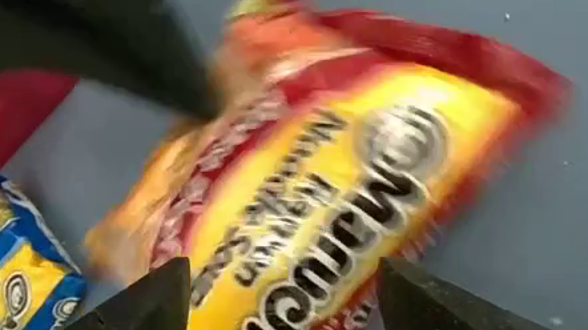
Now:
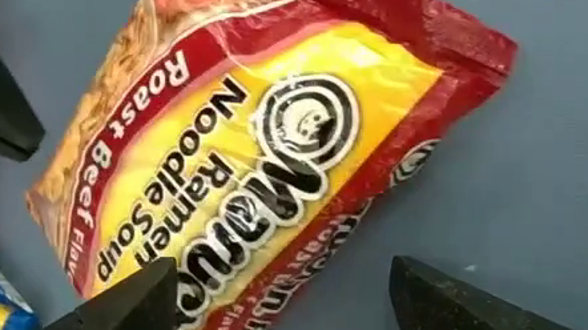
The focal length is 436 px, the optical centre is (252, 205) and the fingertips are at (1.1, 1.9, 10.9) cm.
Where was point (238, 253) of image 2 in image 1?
[344, 265]
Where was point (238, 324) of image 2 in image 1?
out of view
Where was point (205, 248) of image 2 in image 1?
[312, 260]
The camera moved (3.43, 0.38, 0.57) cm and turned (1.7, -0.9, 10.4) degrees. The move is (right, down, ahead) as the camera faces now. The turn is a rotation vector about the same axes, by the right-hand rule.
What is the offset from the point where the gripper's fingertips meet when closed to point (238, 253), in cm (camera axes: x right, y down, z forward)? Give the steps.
Same point in image 1: (344, 265)
Lens distortion: small
Corrected for the turn = (344, 265) rotated by (-1.7, 0.9, -10.4) degrees = (362, 260)
Disparity in x = 362 - 238 = 124 px
Pixels from centre = 362 - 252 = 110 px
Depth = (focal length * move right - pixels from centre * move ahead) / disparity = (436 * 3.43 - 110 * 0.57) / 124 = (1495.48 - 62.7) / 124 = 1432.78 / 124 = 11.6 cm
Right of the camera = (x - centre x) * depth / focal length = (238 - 252) * 11.6 / 436 = -0.4 cm
Down from the camera = (y - centre y) * depth / focal length = (253 - 205) * 11.6 / 436 = 1.3 cm
Offset = (right, down, depth) - fingertips = (-0.4, 1.3, 11.6) - (1.1, 1.9, 10.9) = (-1.5, -0.6, 0.7) cm
Is that point where the fingertips would close? maybe
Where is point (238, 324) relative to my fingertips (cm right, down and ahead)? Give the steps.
Same point in image 1: out of view, so can't triangulate
Estimated depth ~ 12.0 cm
Right of the camera = (x - centre x) * depth / focal length = (238 - 252) * 12.0 / 436 = -0.4 cm
Down from the camera = (y - centre y) * depth / focal length = (324 - 205) * 12.0 / 436 = 3.3 cm
Offset = (right, down, depth) - fingertips = (-0.4, 3.3, 12.0) - (1.1, 1.9, 10.9) = (-1.5, 1.4, 1.1) cm
Is that point where the fingertips would close? maybe
